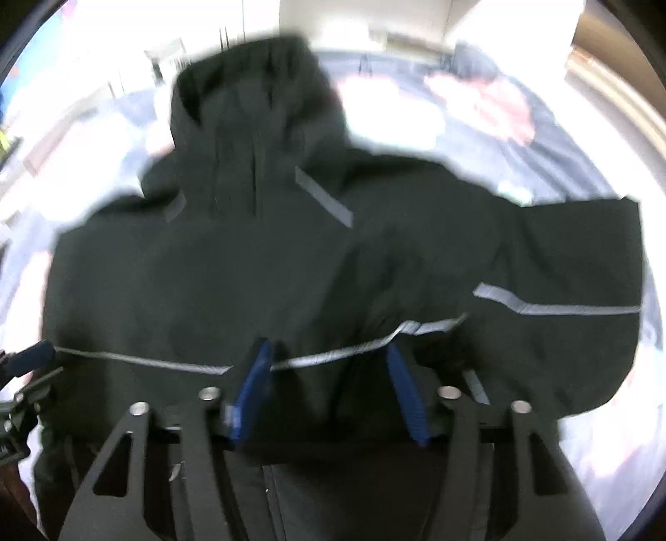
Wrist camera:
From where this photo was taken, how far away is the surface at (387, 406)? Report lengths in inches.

approximately 5.8 inches

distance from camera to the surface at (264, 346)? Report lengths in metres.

approximately 0.112 metres

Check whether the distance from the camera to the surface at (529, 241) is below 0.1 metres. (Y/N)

N

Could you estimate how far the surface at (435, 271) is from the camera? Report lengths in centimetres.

approximately 19.3 centimetres

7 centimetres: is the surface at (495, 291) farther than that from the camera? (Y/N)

Y

